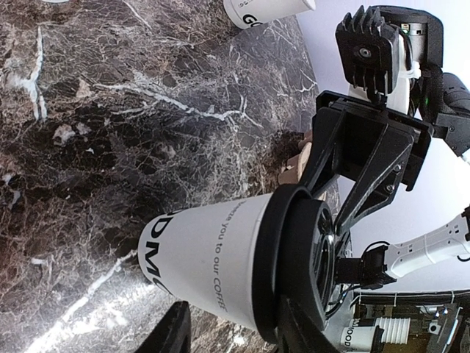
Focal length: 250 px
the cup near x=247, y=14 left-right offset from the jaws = Right by 0.8 inches.
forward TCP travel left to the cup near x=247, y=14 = 11.8 inches.
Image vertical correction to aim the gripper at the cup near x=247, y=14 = Up.
